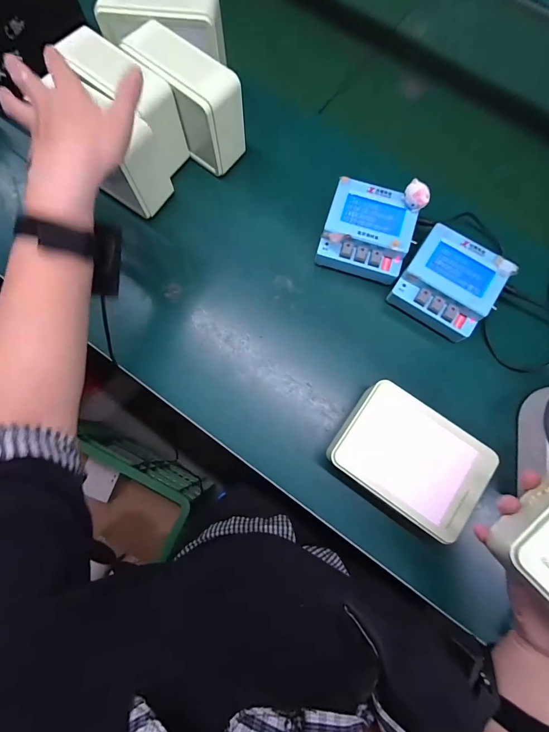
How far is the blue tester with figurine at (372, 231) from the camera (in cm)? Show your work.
Edges: (414, 179), (381, 284)
True size ≈ 13.2 cm
Apparent size = √((414 - 381)² + (284 - 179)²) = 110 px
Focal length ≈ 330 px
Depth = focal length · true size / apparent size = 330 · 13.2 / 110 = 39.6 cm
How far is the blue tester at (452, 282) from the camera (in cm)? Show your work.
Edges: (478, 243), (425, 326)
True size ≈ 11.7 cm
Apparent size = √((478 - 425)² + (326 - 243)²) = 98 px
Depth = focal length · true size / apparent size = 330 · 11.7 / 98 = 39.4 cm
